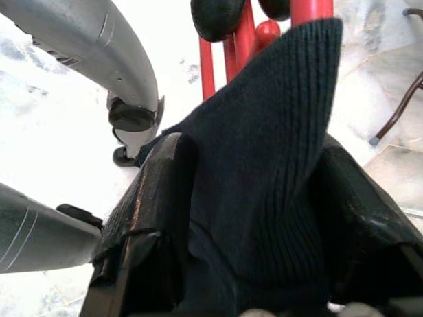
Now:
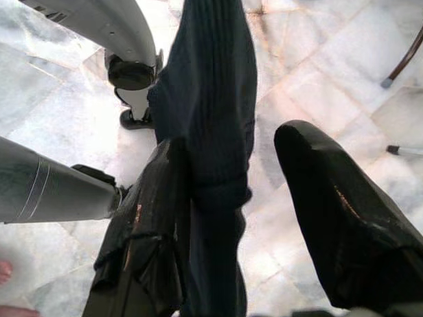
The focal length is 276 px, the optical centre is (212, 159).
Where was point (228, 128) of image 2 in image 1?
moved
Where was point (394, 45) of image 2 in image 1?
[380, 107]
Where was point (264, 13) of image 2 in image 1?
hidden
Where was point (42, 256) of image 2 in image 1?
[8, 297]
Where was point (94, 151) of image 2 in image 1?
[82, 186]
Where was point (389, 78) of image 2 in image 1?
[377, 137]
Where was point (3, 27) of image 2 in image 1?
[8, 57]
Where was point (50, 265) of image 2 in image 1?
[15, 308]
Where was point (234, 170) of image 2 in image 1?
moved
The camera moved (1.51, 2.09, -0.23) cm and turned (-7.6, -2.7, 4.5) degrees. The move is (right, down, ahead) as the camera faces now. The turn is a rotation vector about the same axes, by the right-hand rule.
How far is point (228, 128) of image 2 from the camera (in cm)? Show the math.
In image 1: it moved, so can't triangulate
Depth ≈ 8.0 cm
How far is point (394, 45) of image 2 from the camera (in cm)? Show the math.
In image 1: (380, 107)
Lens distortion: small
With the camera's turn undone = (380, 107) rotated by (7.6, 2.7, -4.5) degrees = (399, 51)
Disparity in y = 51 - 45 = 6 px, too small to triangulate
Depth ≈ 88.5 cm
